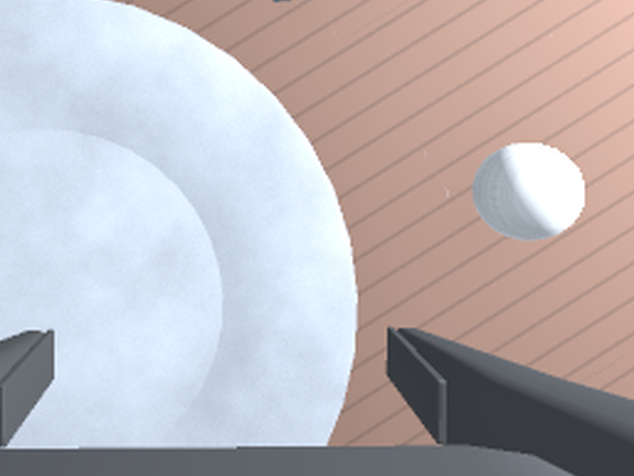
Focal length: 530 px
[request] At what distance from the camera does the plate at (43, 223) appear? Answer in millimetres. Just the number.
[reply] 213
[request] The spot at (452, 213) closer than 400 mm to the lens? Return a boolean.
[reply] true
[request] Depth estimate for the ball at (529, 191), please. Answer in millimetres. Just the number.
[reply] 219
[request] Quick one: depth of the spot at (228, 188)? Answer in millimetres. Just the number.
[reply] 223
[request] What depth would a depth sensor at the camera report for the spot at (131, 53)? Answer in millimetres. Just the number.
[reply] 203
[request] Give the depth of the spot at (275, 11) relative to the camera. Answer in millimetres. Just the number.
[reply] 225
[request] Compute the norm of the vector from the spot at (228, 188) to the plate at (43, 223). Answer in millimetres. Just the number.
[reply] 81
